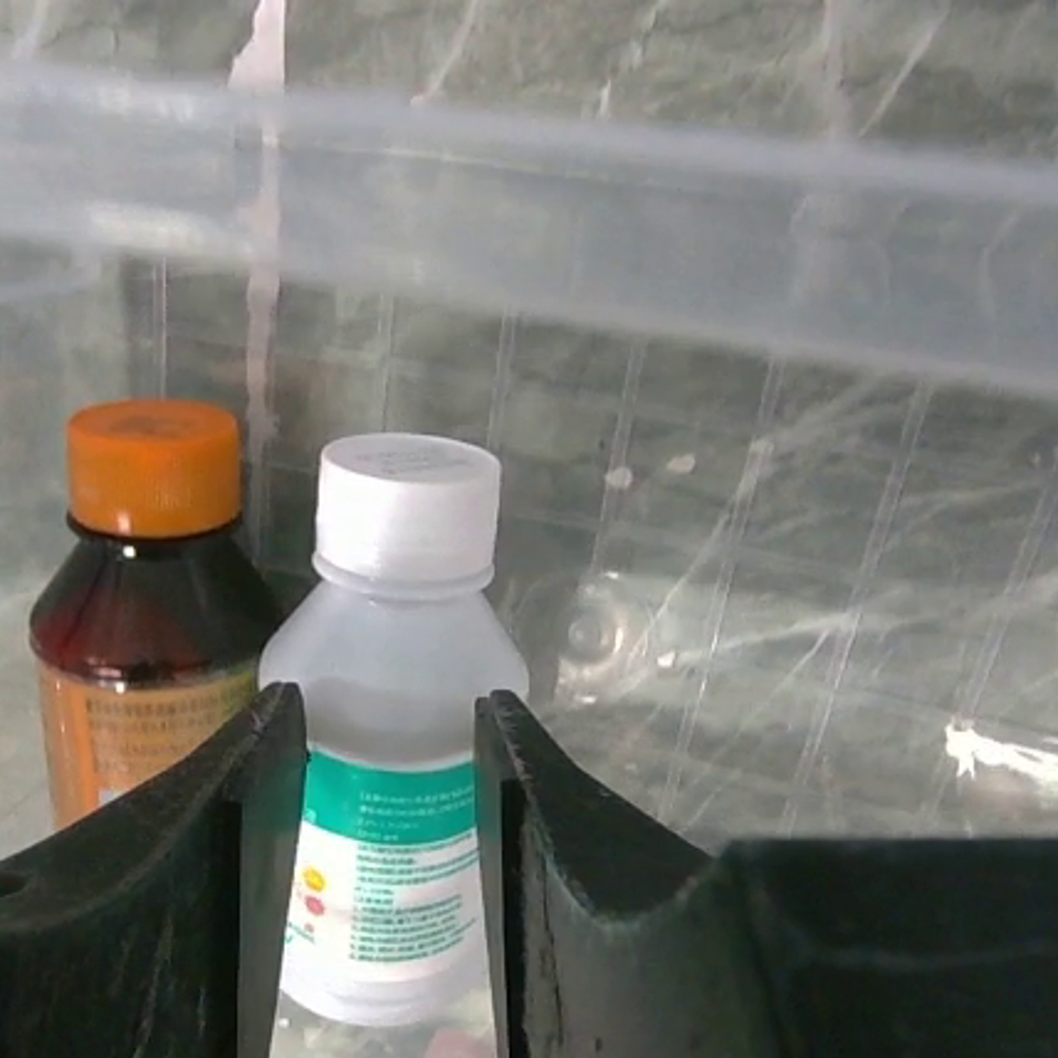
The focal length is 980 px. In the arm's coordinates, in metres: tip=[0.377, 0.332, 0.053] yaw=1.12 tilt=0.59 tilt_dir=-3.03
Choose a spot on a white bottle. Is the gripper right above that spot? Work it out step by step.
White bottle: pixel (396, 643)
Spot straight below the gripper: (408, 696)
Offset right in the image ≈ -0.003 m
Offset up in the image ≈ 0.008 m
Image right, in the arm's axes = (cos(yaw), sin(yaw)) = (cos(1.12), sin(1.12)) = (0.436, 0.900)
Image up, in the arm's axes = (-sin(yaw), cos(yaw)) = (-0.900, 0.436)
Move = offset right × image right + offset up × image up = -0.003 × (0.436, 0.900) + 0.008 × (-0.900, 0.436) = (-0.009, 0.001) m
New position = tip + move = (0.377, 0.332) + (-0.009, 0.001) = (0.368, 0.333) m
Length of the move = √((-0.009)² + 0.001²) = 0.009 m
Lined up (within 0.02 m)? 0.009 < 0.02, so yes
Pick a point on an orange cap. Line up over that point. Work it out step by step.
Orange cap: pixel (154, 463)
Spot straight below the gripper: (408, 696)
Offset right in the image ≈ -0.044 m
Offset up in the image ≈ 0.032 m
Image right, in the arm's axes = (cos(yaw), sin(yaw)) = (cos(1.12), sin(1.12)) = (0.436, 0.900)
Image up, in the arm's axes = (-sin(yaw), cos(yaw)) = (-0.900, 0.436)
Move = offset right × image right + offset up × image up = -0.044 × (0.436, 0.900) + 0.032 × (-0.900, 0.436) = (-0.048, -0.026) m
New position = tip + move = (0.377, 0.332) + (-0.048, -0.026) = (0.329, 0.306) m
Length of the move = √((-0.048)² + (-0.026)²) = 0.055 m
Already lined up (within 0.02 m)? 0.055 ≥ 0.02, so no
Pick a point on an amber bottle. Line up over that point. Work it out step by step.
Amber bottle: pixel (154, 619)
Spot straight below the gripper: (408, 696)
Offset right in the image ≈ -0.045 m
Offset up in the image ≈ 0.006 m
Image right, in the arm's axes = (cos(yaw), sin(yaw)) = (cos(1.12), sin(1.12)) = (0.436, 0.900)
Image up, in the arm's axes = (-sin(yaw), cos(yaw)) = (-0.900, 0.436)
Move = offset right × image right + offset up × image up = -0.045 × (0.436, 0.900) + 0.006 × (-0.900, 0.436) = (-0.025, -0.038) m
New position = tip + move = (0.377, 0.332) + (-0.025, -0.038) = (0.352, 0.294) m
Length of the move = √((-0.025)² + (-0.038)²) = 0.045 m
Already lined up (within 0.02 m)? 0.045 ≥ 0.02, so no
